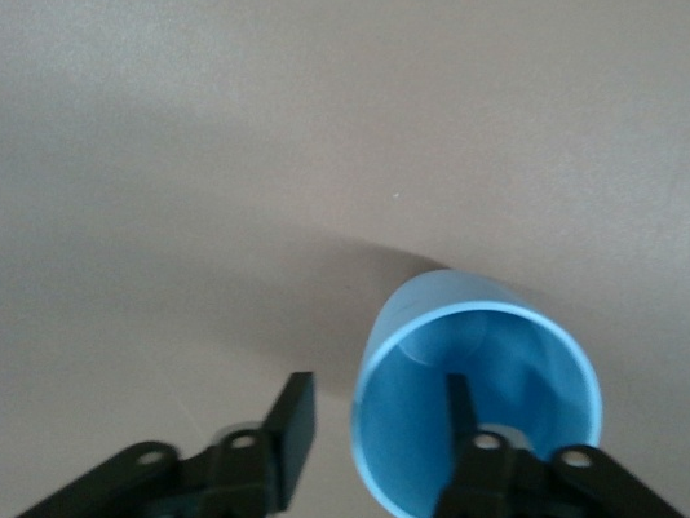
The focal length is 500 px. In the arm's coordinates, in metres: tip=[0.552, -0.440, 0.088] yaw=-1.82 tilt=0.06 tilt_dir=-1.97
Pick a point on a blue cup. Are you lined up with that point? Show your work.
Blue cup: pixel (397, 401)
Where the gripper would land: (377, 420)
Error right in the image ≈ 0.008 m
Error up in the image ≈ -0.009 m (measured parallel to the ground, though from here the point appears above the landing spot)
Image right, in the arm's axes = (cos(yaw), sin(yaw)) = (cos(-1.82), sin(-1.82)) = (-0.247, -0.969)
Image up, in the arm's axes = (-sin(yaw), cos(yaw)) = (0.969, -0.247)
Move = error right · image right + error up · image up = 0.008 · (-0.247, -0.969) + (-0.009) · (0.969, -0.247) = (-0.011, -0.006) m
Goal = tip + move = (0.552, -0.440) + (-0.011, -0.006) = (0.541, -0.446) m
Distance to move = √((-0.011)² + (-0.006)²) = 0.013 m
Lined up (within 0.02 m)? 0.013 < 0.02, so yes
